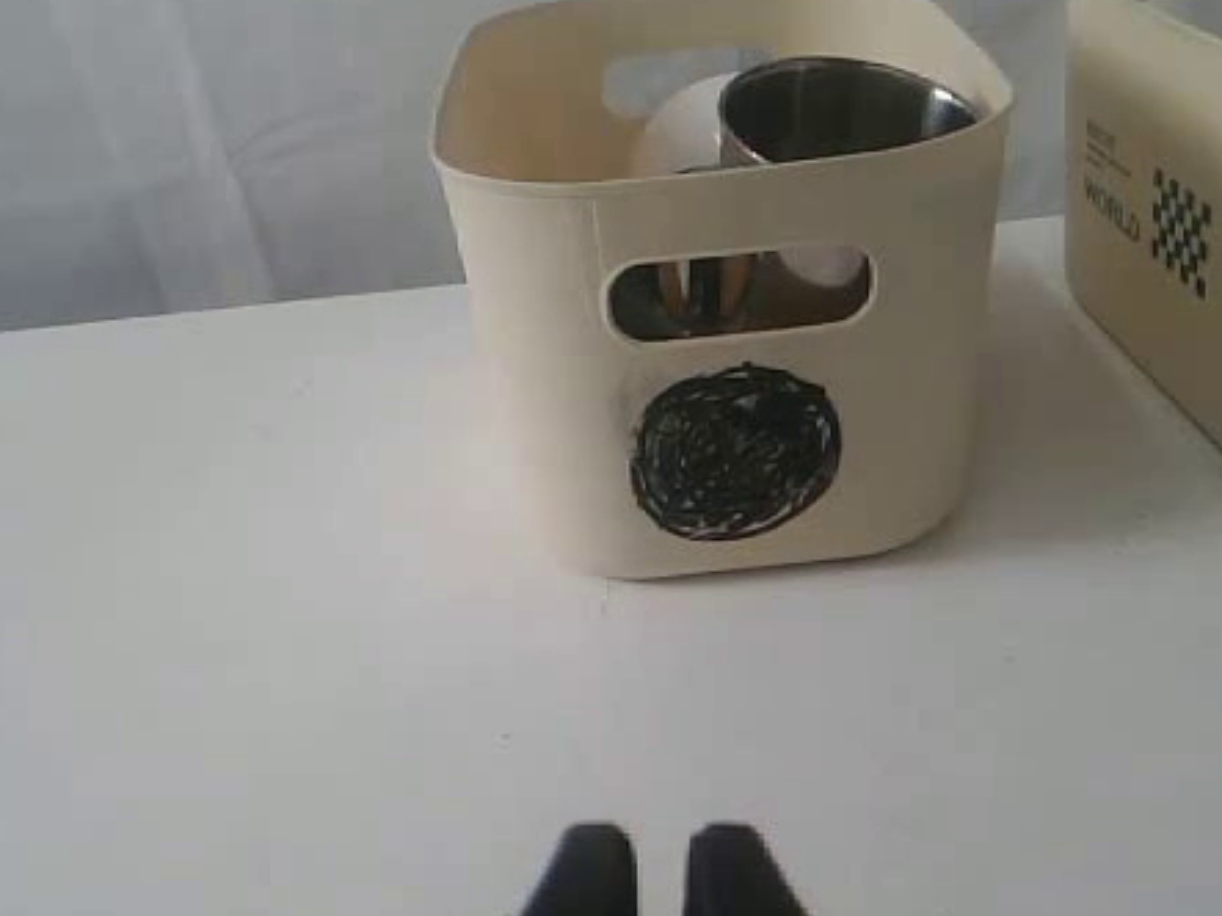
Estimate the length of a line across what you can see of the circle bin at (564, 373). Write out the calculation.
Physical size ≈ 15.2 cm
Edge pixels: (476, 305), (991, 245)
Size in the image = √((991 − 476)² + (305 − 245)²) = 518 px
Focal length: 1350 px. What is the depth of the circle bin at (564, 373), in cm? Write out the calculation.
Depth = focal length × physical size / size in the image = 1350 × 15.2 / 518 = 39.6 cm
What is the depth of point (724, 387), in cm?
40.7
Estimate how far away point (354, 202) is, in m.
0.748
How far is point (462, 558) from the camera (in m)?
0.501
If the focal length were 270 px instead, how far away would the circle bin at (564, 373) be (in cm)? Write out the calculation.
Depth = focal length × physical size / size in the image = 270 × 15.2 / 518 = 7.9 cm
